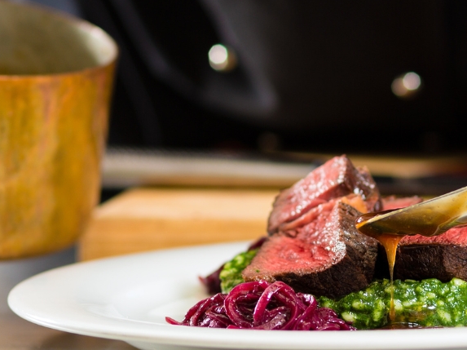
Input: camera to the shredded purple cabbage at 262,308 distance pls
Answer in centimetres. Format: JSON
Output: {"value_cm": 41.3}
